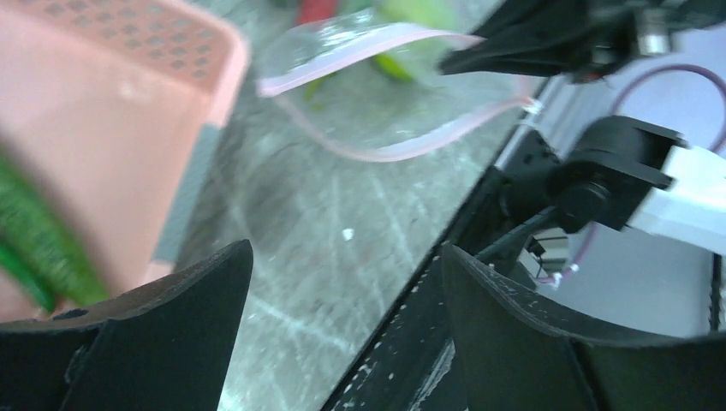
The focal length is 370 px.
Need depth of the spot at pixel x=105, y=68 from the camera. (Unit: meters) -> 0.259 metres
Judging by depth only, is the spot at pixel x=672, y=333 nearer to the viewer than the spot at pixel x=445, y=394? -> no
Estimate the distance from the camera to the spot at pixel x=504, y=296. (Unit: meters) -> 0.091 metres
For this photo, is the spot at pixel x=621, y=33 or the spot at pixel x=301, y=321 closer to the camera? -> the spot at pixel x=621, y=33
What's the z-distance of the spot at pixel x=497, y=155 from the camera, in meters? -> 0.424 metres
